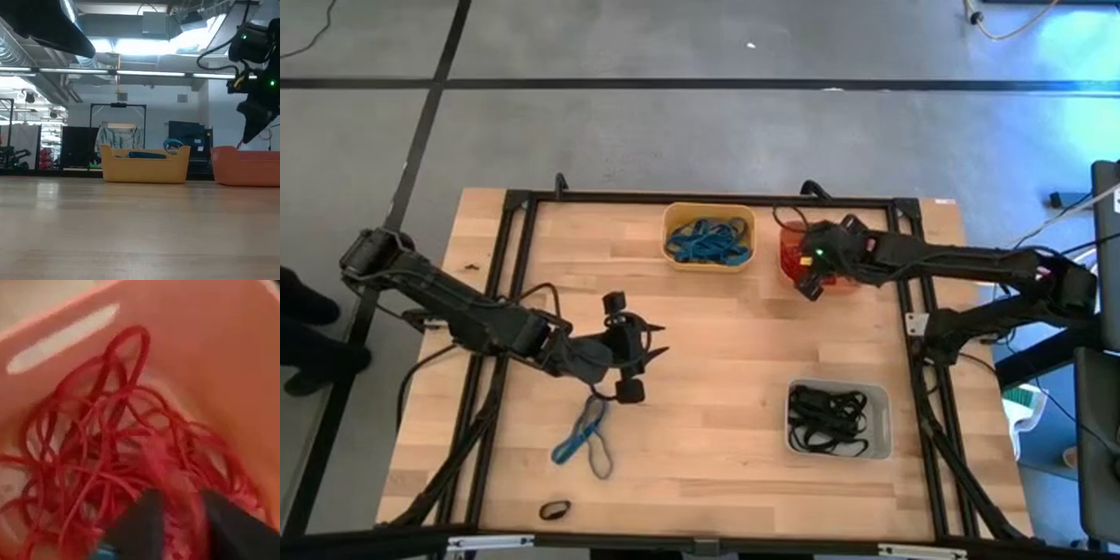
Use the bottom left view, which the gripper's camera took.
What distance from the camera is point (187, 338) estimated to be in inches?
7.46

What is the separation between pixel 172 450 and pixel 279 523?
0.070 m

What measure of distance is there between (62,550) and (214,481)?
8.1cm

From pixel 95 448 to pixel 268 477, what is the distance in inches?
3.51

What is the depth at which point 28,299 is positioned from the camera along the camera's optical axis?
212mm

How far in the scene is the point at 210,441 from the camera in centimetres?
21.5

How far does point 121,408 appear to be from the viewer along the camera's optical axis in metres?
0.203

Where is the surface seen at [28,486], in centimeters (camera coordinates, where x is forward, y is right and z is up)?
(18.5, -5.0, -3.0)

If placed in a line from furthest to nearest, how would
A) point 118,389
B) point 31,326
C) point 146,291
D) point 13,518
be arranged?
point 118,389
point 13,518
point 146,291
point 31,326

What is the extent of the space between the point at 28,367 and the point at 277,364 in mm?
99

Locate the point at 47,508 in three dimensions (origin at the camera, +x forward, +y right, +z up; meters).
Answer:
(0.184, -0.041, -0.040)

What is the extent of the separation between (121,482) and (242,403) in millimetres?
69

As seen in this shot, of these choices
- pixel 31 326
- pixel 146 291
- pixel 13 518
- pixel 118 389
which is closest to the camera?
pixel 31 326

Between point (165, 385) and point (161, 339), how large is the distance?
0.031 metres

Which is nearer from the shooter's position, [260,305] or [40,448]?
[260,305]

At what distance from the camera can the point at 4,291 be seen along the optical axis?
209 millimetres

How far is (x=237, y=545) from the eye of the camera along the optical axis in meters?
0.073

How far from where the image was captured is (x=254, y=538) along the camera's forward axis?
0.074 meters

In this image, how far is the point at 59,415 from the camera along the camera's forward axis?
19.6cm

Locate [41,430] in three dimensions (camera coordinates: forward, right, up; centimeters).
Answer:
(19.1, -4.5, -0.5)

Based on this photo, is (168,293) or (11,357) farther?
(168,293)

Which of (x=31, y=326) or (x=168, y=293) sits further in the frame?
(x=168, y=293)

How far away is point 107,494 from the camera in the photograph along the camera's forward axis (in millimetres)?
185
